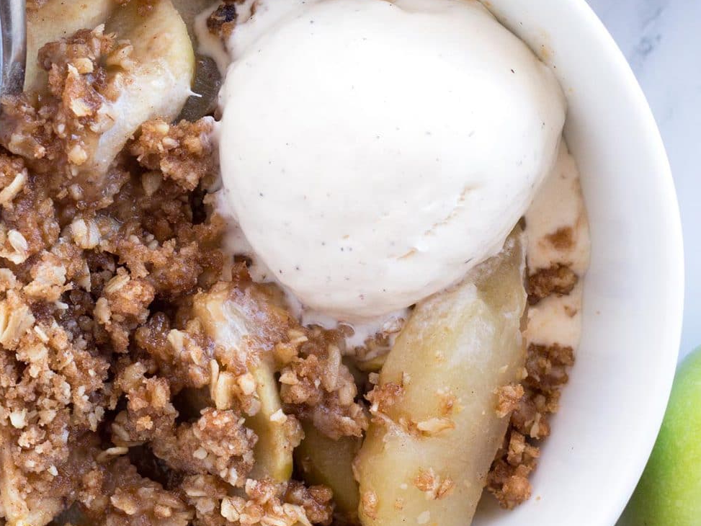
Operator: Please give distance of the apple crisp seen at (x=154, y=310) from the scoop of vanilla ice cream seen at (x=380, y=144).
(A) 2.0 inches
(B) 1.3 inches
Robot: A
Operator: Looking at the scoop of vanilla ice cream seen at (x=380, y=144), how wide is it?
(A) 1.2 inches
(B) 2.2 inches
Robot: B
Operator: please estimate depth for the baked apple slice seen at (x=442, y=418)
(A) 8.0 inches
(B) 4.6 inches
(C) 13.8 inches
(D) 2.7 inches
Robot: C
